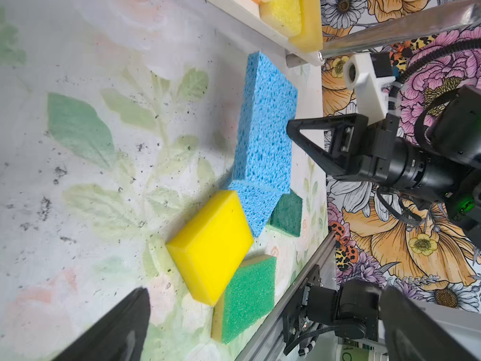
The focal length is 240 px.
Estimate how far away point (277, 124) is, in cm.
25.2
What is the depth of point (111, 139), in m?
0.173
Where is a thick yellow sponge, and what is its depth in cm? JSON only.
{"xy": [212, 243], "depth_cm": 22.6}
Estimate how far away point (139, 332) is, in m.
0.086
